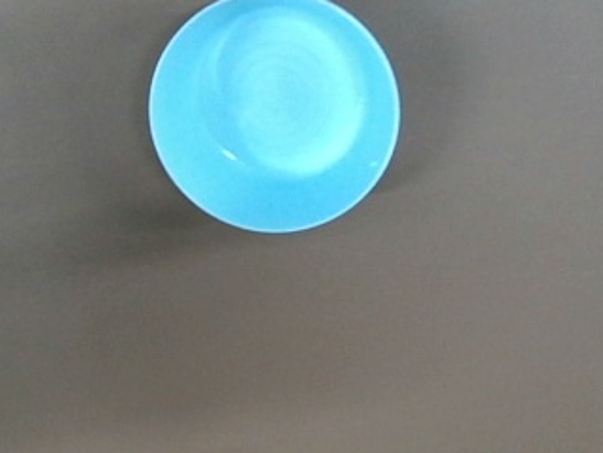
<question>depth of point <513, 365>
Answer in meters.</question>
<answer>Along the camera's viewing axis, point <513, 365> is 0.452 m out.</answer>
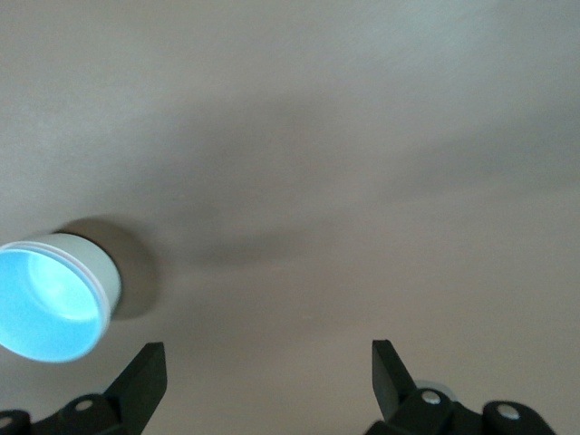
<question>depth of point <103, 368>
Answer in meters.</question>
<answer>Along the camera's viewing axis, point <103, 368> is 0.410 m out.</answer>
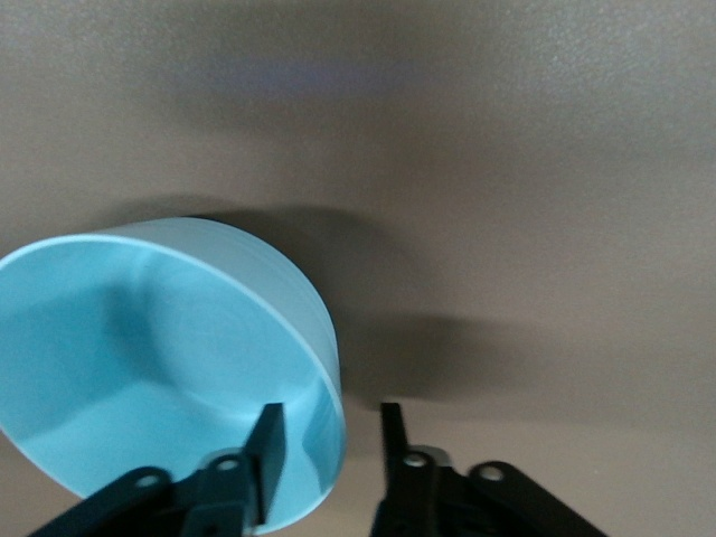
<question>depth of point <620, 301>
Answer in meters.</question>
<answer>Along the camera's viewing axis, point <620, 301> is 0.148 m out.</answer>
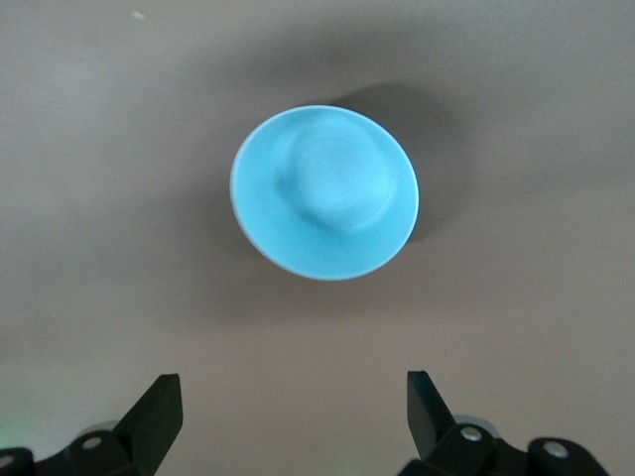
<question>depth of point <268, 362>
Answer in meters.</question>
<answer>Along the camera's viewing axis, point <268, 362> is 0.406 m out.</answer>
